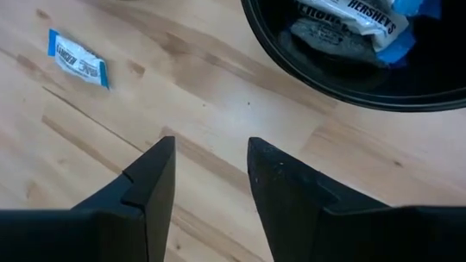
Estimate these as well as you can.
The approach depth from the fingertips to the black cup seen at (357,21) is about 76 mm.
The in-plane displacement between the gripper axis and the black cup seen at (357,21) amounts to 87 mm right and 44 mm up.
